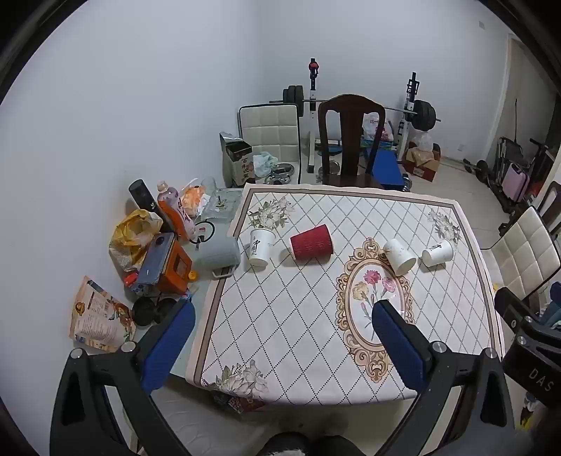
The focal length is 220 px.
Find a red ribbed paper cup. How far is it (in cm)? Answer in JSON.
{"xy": [312, 242], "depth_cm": 55.3}
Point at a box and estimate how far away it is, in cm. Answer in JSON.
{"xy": [427, 170], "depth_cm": 183.0}
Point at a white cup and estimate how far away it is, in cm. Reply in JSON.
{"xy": [402, 260], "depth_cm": 49.6}
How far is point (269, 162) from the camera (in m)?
1.340
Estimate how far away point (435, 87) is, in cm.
145.9
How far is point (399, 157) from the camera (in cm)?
200.3
